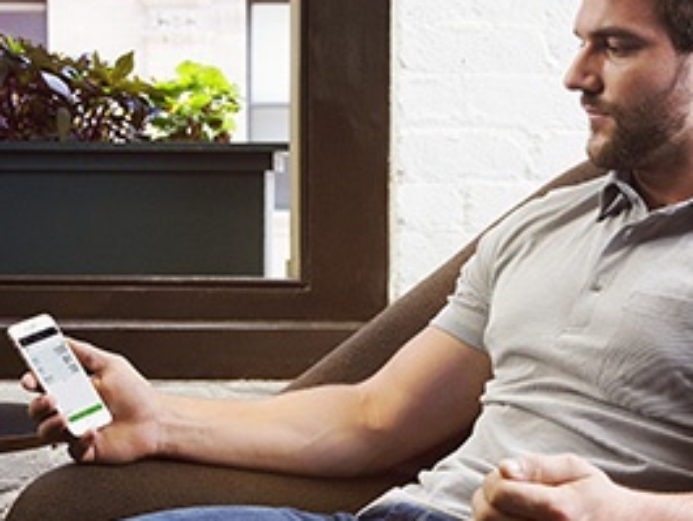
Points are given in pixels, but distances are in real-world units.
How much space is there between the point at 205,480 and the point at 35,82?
3.64 ft

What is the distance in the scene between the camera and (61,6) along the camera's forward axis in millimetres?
2851

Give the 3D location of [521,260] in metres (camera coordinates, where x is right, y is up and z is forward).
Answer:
(0.19, 0.00, 1.81)

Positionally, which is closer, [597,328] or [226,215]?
[597,328]

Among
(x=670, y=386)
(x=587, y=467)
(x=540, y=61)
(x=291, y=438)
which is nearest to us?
(x=587, y=467)

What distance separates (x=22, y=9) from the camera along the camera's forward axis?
9.34 feet

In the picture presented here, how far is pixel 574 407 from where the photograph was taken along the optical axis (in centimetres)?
162

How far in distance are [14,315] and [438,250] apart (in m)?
0.68

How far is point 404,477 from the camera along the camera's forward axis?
188 centimetres

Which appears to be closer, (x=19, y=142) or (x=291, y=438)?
(x=291, y=438)

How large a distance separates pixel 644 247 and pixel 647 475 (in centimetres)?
24

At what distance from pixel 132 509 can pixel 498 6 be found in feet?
3.39

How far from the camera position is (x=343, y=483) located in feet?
6.08

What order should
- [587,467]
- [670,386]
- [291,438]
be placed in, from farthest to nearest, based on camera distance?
[291,438] → [670,386] → [587,467]

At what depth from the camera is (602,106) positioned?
166cm

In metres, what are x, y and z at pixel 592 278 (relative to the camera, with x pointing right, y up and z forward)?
(0.25, -0.02, 1.66)

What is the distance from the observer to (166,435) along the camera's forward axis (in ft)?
5.96

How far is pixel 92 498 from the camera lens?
1.75 meters

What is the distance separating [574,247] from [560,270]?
0.04 metres

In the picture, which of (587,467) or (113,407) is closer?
(587,467)

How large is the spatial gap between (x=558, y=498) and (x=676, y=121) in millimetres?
545

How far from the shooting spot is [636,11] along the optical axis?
164 cm

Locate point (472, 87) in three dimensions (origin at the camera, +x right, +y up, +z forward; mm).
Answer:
(185, 254, 2431)
